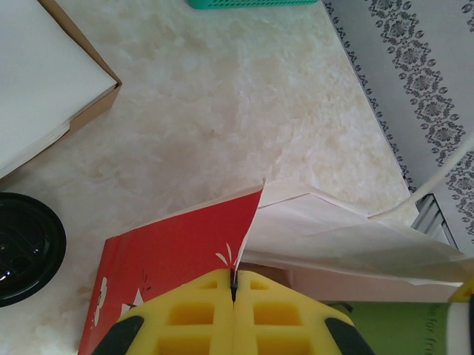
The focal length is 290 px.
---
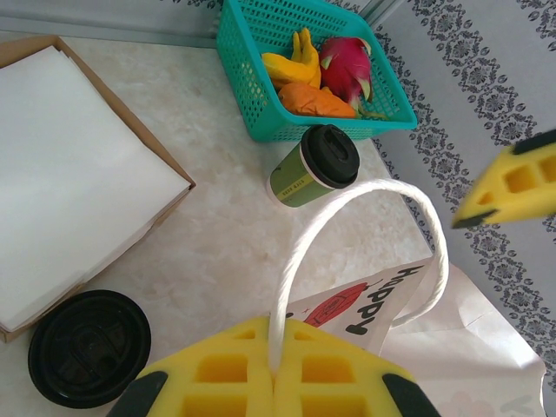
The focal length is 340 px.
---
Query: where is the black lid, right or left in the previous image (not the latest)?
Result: Left.
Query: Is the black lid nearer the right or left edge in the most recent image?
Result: Left.
